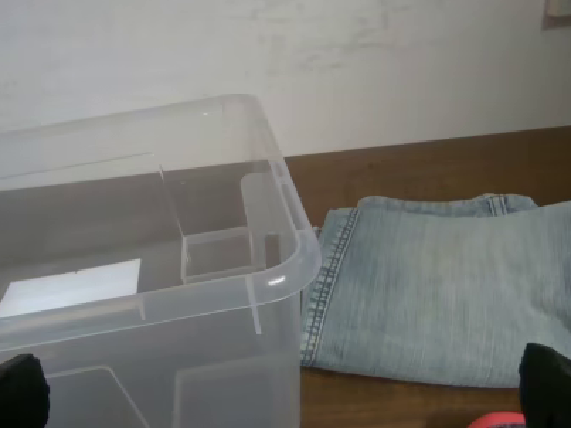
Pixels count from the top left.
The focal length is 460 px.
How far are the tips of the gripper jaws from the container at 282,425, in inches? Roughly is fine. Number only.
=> 7
